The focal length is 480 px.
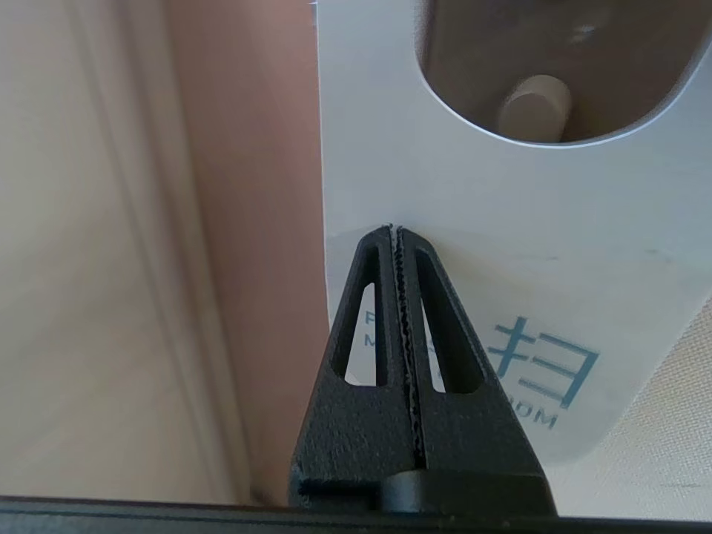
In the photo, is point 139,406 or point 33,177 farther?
point 139,406

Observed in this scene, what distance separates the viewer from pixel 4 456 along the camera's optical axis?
0.435 meters

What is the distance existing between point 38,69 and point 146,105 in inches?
4.13

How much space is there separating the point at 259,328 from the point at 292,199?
0.741 feet

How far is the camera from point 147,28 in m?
0.431

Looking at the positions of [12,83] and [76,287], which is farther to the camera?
[76,287]

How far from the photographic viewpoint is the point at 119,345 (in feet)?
1.674

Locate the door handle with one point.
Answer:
(529, 110)

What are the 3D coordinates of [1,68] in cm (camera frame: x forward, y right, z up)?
(33.6, -25.8, 14.5)

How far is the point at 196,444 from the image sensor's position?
0.688m

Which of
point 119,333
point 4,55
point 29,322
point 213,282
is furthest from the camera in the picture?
point 213,282

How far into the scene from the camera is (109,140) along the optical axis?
0.425 meters

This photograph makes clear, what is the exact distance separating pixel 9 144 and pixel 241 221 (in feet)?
0.756

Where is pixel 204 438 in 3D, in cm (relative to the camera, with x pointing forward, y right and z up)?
(69.7, -22.7, -25.5)

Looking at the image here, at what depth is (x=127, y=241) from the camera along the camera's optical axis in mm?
477

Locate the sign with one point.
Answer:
(537, 208)

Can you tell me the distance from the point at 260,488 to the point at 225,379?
0.347 m

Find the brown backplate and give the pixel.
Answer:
[611, 44]

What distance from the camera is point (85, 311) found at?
0.461m

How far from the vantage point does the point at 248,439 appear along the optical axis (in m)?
0.838
